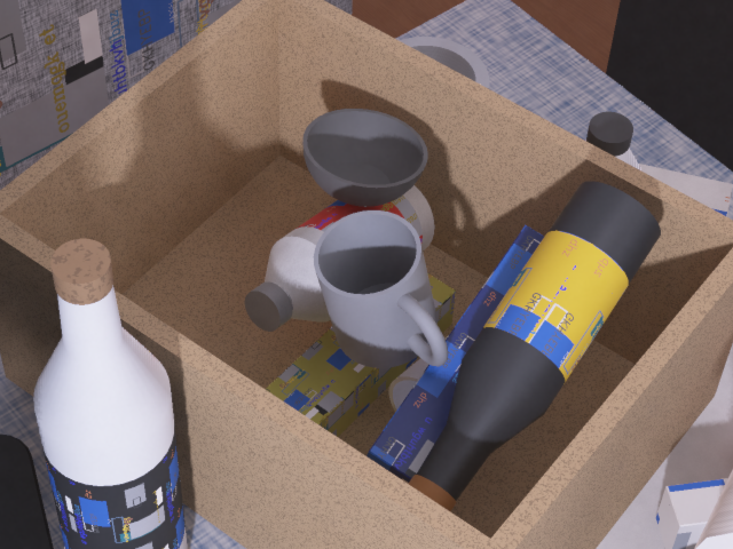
Question: Please tell me the depth of the spot at pixel (97,539) as seen from the camera. A rough figure will do. Tell me briefly.
Answer: Maybe 96 centimetres.

Question: Is the bottle @ (107,418) nearer the camera than the mug @ (373,267), or is it the reverse? Tell me briefly.
Answer: That's the bottle.

Question: Distance of the bowl @ (363,156) from the lens? A rough figure will do. Tell me briefly.
Answer: 113 centimetres from the camera.

Question: Quick one: depth of the spot at pixel (116,283)? A rough figure will do. Tell me briefly.
Answer: 117 centimetres from the camera.

Question: For this photo, is the spot at pixel (270,159) or the spot at pixel (655,262) closer to the camera? Tell me briefly.
Answer: The spot at pixel (655,262) is in front.

Question: So how far is the bowl @ (363,156) from the mug @ (373,267)? A rough figure will do. Tell me briefly.
Answer: Around 11 centimetres, point to point.

Question: Let me know the depth of the spot at pixel (314,74). A rough figure will do. Tell me briefly.
Answer: The spot at pixel (314,74) sits about 119 centimetres away.

